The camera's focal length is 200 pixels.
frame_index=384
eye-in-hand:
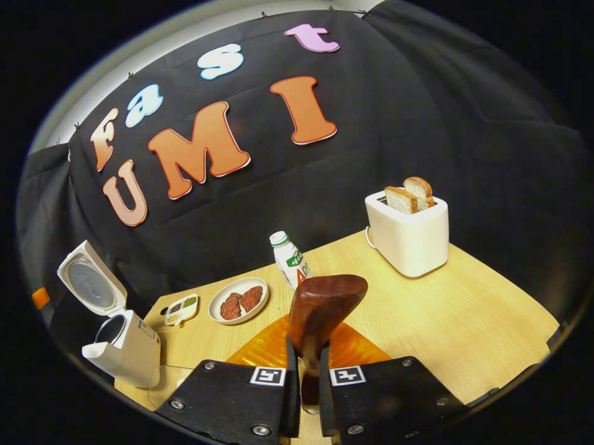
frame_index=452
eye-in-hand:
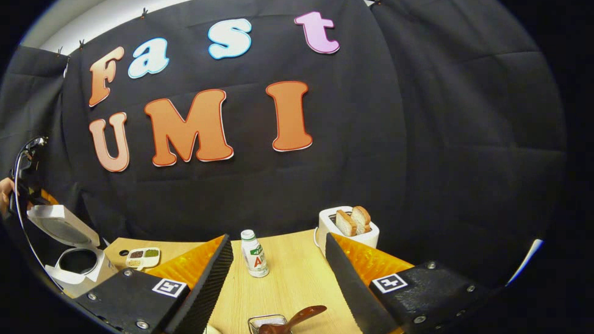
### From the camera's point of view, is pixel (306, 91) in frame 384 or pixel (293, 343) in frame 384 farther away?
Pixel (306, 91) in frame 384, it's more distant.

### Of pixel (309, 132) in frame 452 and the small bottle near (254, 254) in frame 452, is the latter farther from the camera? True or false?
false

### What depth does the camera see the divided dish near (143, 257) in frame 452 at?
51.2 centimetres or so.

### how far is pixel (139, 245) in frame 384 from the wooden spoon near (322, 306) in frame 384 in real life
roughly 100.4 centimetres

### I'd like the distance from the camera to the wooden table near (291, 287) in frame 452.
Looks like 45.3 centimetres.

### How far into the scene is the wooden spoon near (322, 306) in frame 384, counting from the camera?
Roughly 7.5 centimetres.

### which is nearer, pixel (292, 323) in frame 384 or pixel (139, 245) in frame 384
Pixel (292, 323) in frame 384 is the nearer one.

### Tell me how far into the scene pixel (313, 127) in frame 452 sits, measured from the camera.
I'd say 73.0 centimetres.

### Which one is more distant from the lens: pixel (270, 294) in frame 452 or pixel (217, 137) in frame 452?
That's pixel (217, 137) in frame 452.

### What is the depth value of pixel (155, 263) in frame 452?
The depth is 49.2 centimetres.

